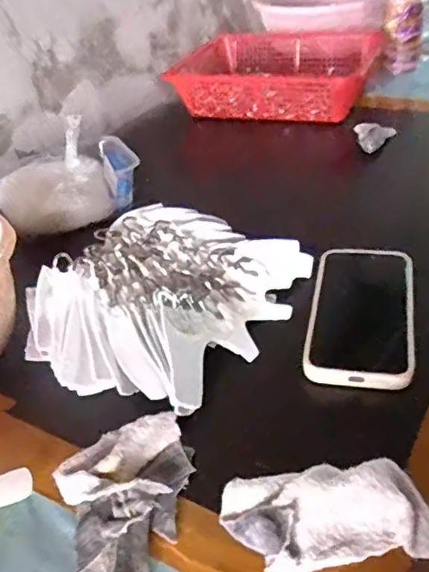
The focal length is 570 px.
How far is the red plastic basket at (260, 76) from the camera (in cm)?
91.7
